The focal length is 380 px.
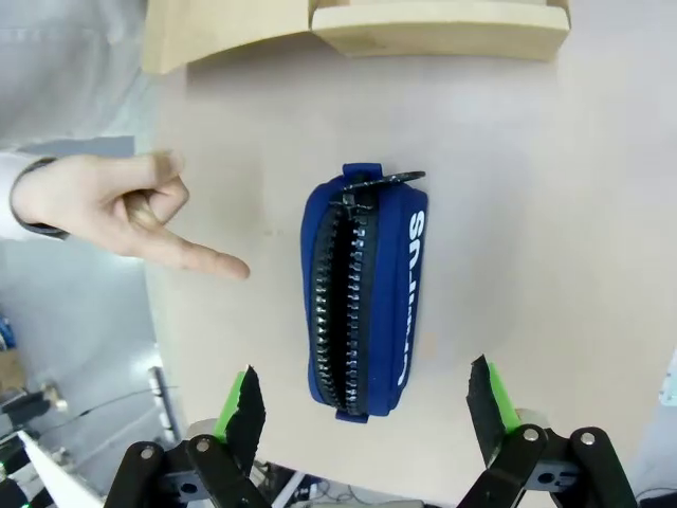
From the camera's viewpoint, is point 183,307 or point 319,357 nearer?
point 319,357

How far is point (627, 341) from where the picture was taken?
281 mm

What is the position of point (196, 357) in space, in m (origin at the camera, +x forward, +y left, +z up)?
(0.470, 0.186, -0.127)

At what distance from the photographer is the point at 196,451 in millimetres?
97

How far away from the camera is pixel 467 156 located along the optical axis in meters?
0.305

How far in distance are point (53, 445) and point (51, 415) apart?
17.17 inches

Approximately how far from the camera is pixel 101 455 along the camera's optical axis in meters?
2.279

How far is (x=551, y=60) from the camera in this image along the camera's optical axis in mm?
256

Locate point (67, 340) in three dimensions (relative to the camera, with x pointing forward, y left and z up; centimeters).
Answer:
(204.4, 178.2, -52.7)

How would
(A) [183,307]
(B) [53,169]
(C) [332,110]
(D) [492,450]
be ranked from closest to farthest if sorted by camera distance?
1. (D) [492,450]
2. (B) [53,169]
3. (C) [332,110]
4. (A) [183,307]

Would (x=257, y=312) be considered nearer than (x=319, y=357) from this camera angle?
No

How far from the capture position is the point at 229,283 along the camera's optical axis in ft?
1.380

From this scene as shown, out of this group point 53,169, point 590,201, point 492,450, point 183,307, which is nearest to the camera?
point 492,450

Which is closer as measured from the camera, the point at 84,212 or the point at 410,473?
the point at 84,212

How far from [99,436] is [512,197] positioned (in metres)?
2.960

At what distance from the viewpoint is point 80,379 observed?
2081 millimetres

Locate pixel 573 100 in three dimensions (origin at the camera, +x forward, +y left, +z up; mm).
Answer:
(259, -196, 133)

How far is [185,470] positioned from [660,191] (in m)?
0.376

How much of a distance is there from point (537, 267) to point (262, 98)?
1.000ft

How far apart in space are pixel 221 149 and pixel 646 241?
1.401ft

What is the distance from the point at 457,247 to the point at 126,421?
2.379m

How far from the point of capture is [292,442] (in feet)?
1.465

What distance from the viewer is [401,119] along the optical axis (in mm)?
317
